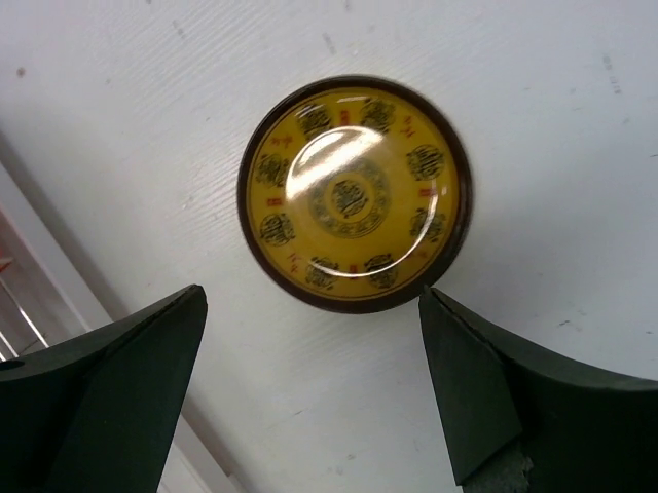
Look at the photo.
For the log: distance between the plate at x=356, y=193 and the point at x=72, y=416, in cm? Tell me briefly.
approx 21.6 cm
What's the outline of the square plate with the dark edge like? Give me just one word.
Round
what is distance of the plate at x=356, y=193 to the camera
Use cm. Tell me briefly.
Close to 26.8 cm.
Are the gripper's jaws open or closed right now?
They're open
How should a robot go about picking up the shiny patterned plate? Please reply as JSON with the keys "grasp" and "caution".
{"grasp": "pinch it by the rim", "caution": "grip gently, as the glossy surface may be slippery and the plate could break"}
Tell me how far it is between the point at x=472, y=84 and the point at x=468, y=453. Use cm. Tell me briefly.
It's about 22.2 cm.
